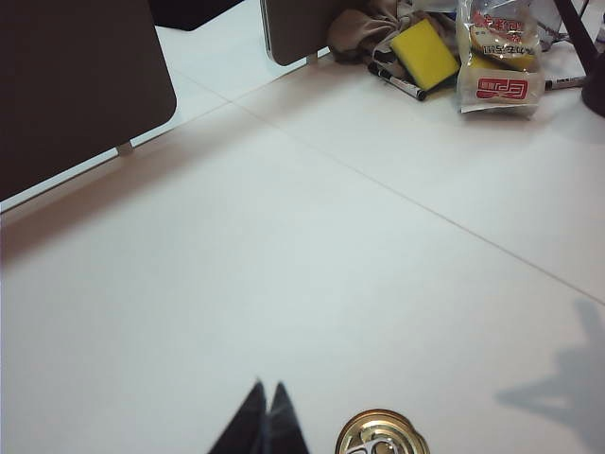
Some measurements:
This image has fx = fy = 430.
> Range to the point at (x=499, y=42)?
It's roughly 0.645 m from the lens.
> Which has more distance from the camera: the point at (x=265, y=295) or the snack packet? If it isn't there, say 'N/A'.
The snack packet is more distant.
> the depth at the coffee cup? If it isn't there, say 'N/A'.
N/A
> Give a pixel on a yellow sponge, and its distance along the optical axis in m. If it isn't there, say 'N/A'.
(x=425, y=52), 0.725 m
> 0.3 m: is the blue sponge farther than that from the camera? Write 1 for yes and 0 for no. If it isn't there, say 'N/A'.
N/A
